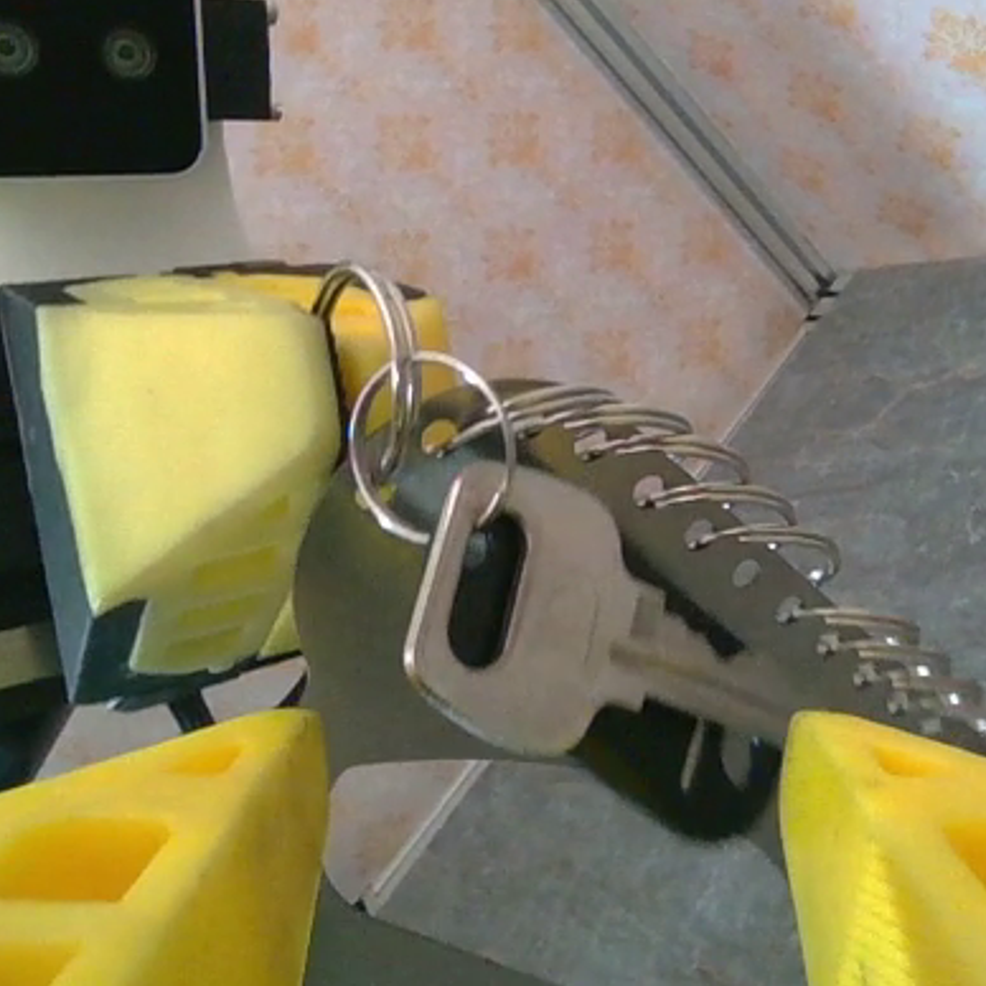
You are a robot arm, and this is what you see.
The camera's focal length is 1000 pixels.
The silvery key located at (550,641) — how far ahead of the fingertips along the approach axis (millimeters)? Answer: 20 mm
